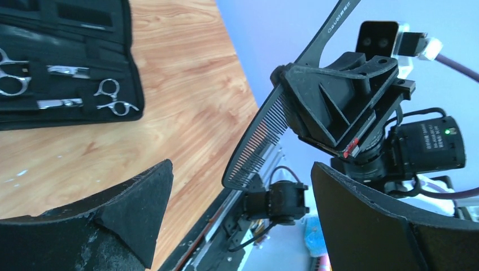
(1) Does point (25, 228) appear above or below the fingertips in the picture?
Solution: below
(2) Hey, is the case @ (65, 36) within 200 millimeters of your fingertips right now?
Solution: nope
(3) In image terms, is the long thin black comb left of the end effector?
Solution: nope
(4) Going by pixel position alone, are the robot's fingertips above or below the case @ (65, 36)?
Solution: below
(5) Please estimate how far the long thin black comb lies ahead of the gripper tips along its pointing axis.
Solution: 45 millimeters
